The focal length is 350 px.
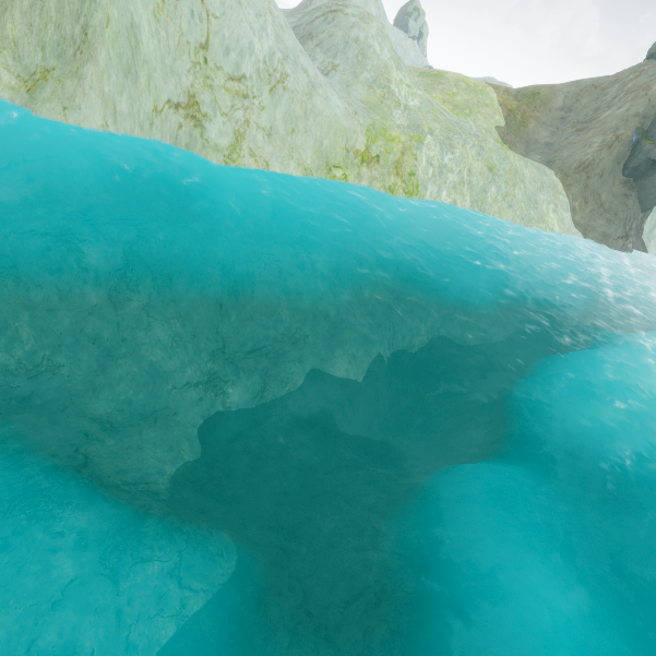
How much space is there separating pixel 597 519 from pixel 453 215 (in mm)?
20994

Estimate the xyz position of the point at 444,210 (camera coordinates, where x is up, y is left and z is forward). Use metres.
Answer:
(8.69, -8.59, 25.99)

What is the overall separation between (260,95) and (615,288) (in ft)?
118

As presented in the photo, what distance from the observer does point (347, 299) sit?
20627 millimetres

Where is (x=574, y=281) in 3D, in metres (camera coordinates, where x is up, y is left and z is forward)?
(4.04, -21.25, 30.55)

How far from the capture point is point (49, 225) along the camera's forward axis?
46.6ft

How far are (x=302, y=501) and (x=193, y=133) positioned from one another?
18.2 m

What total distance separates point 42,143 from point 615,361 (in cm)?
3045

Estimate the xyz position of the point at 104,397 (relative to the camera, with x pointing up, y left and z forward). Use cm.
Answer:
(-292, 934, 1438)

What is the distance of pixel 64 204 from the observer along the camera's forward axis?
1519 centimetres

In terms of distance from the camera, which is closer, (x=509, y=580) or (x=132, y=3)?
(x=509, y=580)

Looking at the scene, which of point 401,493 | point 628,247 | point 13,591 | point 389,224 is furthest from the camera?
point 628,247

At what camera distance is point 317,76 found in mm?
20722

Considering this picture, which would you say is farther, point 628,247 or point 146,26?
point 628,247

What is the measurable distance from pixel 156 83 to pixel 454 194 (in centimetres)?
2023

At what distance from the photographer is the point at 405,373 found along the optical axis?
77.2ft

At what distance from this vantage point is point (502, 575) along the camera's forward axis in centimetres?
941

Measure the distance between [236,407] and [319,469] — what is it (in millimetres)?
4839

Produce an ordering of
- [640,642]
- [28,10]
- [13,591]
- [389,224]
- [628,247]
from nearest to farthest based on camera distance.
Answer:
[13,591] → [640,642] → [28,10] → [389,224] → [628,247]

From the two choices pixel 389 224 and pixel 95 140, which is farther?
pixel 389 224

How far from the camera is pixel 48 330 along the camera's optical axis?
45.8 ft

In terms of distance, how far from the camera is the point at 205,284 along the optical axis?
54.6 ft

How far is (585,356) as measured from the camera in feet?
66.8
